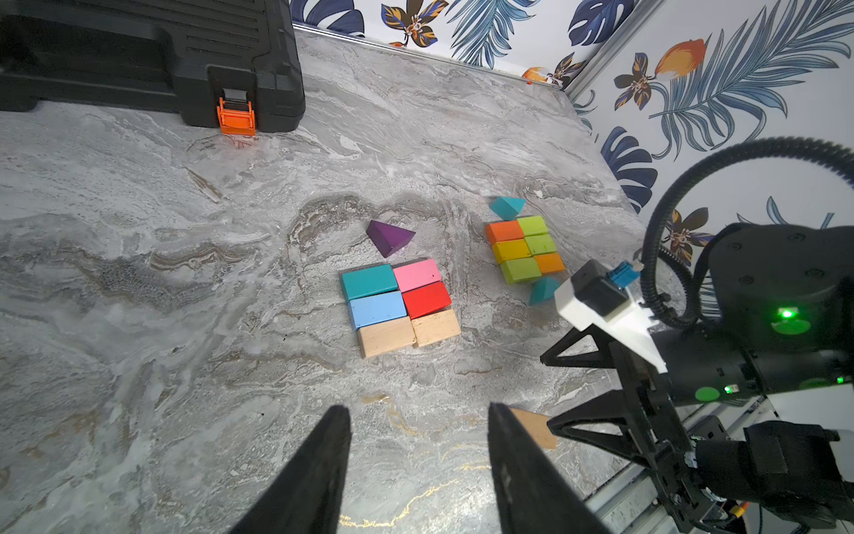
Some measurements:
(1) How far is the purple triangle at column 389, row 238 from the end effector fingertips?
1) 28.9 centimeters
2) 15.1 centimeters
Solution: 1
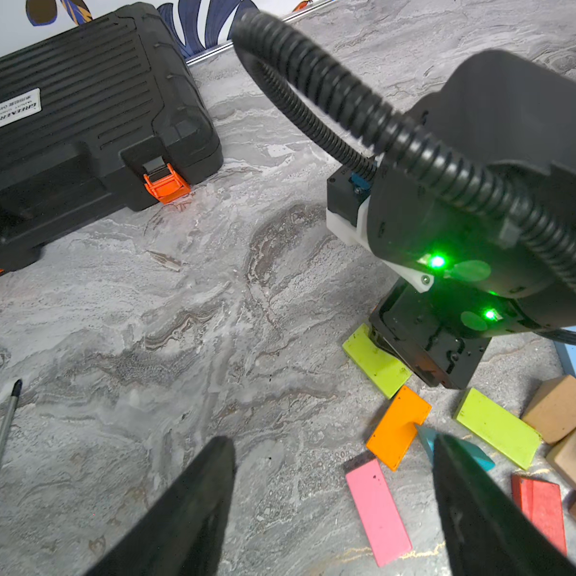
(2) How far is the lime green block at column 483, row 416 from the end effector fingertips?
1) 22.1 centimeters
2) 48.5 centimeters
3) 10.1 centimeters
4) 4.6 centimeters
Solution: 1
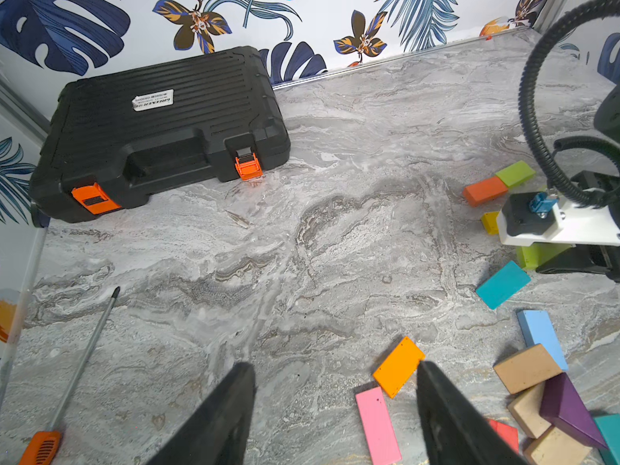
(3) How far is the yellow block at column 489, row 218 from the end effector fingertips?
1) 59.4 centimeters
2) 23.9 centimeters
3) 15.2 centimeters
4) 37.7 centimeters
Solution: 4
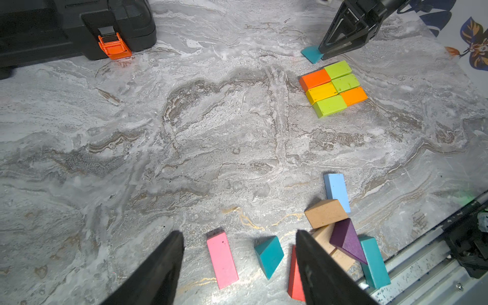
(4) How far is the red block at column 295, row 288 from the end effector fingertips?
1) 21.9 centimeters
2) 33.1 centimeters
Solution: 1
